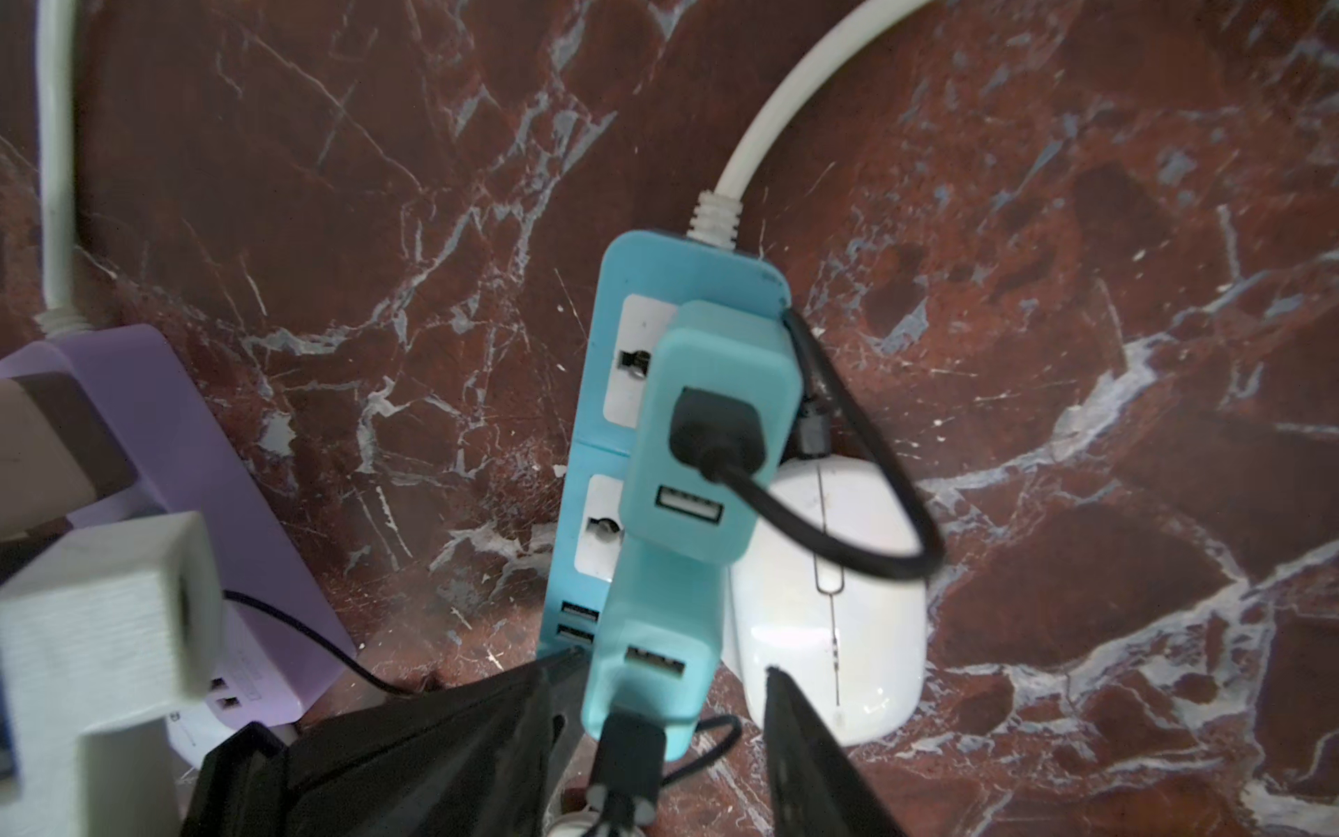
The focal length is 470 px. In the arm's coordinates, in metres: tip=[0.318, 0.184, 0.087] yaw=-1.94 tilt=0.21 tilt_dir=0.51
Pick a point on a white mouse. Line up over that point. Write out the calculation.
White mouse: at (833, 638)
Spot straight below the gripper: (657, 684)
Error right in the image ≈ 0.046 m
Error up in the image ≈ -0.022 m (measured parallel to the ground, though from here the point appears above the landing spot)
Image right, in the arm's axes = (cos(yaw), sin(yaw)) = (cos(-1.94), sin(-1.94)) = (-0.361, -0.933)
Image up, in the arm's axes = (-sin(yaw), cos(yaw)) = (0.933, -0.361)
Move = error right × image right + error up × image up = 0.046 × (-0.361, -0.933) + (-0.022) × (0.933, -0.361) = (-0.037, -0.035) m
Goal = tip + move = (0.318, 0.184) + (-0.037, -0.035) = (0.281, 0.149) m
Distance to move = √((-0.037)² + (-0.035)²) = 0.051 m
Lined up to begin with (within 0.02 m)? 0.051 ≥ 0.02, so no
